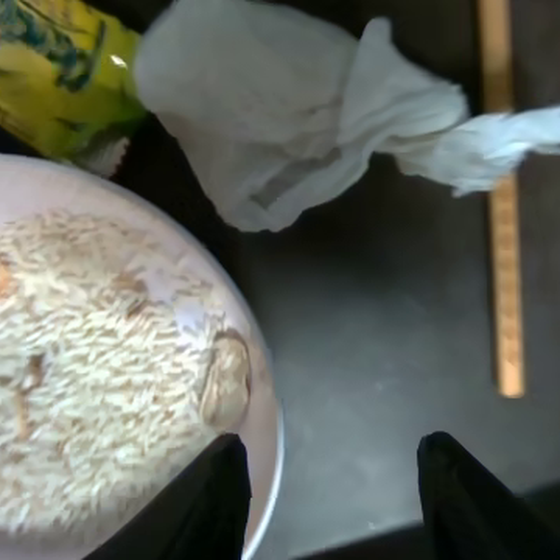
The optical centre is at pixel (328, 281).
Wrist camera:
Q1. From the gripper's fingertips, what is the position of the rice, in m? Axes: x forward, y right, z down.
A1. 0.044, -0.081, -0.004

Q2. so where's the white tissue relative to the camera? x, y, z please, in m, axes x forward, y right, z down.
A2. 0.124, -0.011, -0.045

